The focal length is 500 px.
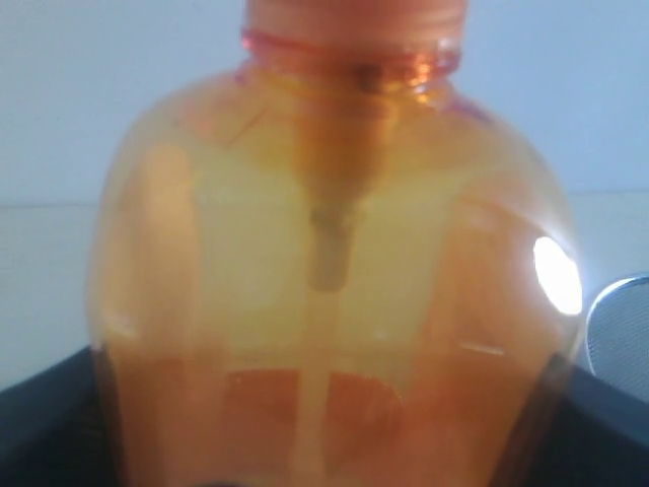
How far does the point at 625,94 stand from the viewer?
50.5 centimetres

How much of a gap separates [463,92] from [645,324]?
9.98 inches

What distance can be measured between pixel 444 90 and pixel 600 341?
0.902 ft

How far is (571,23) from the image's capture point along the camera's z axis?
0.445 m

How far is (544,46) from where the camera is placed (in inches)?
17.86

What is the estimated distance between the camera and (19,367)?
0.991 ft

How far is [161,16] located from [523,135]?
35.8 cm

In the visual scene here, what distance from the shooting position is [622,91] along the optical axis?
503 mm

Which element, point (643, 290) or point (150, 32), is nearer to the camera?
point (643, 290)

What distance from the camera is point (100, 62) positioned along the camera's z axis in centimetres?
38.3

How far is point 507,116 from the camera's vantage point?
493mm

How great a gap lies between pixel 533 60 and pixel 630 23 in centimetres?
9.1

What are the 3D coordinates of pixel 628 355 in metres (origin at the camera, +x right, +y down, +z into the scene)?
(0.176, 0.078, 0.291)

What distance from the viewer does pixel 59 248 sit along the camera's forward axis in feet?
1.318

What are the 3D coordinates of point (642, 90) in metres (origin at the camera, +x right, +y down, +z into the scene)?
(0.322, -0.131, 0.507)

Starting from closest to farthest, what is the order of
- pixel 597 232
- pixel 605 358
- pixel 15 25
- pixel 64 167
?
pixel 605 358 < pixel 15 25 < pixel 64 167 < pixel 597 232

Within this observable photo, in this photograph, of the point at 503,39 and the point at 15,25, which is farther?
the point at 503,39

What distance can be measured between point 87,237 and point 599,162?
20.68 inches

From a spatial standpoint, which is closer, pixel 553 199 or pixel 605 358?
pixel 605 358

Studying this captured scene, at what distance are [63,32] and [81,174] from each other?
11.8 centimetres

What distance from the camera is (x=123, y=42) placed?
37.8cm

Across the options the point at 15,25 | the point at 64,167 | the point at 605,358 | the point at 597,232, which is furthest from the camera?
the point at 597,232

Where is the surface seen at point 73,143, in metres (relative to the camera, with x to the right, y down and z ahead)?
(-0.205, -0.064, 0.415)
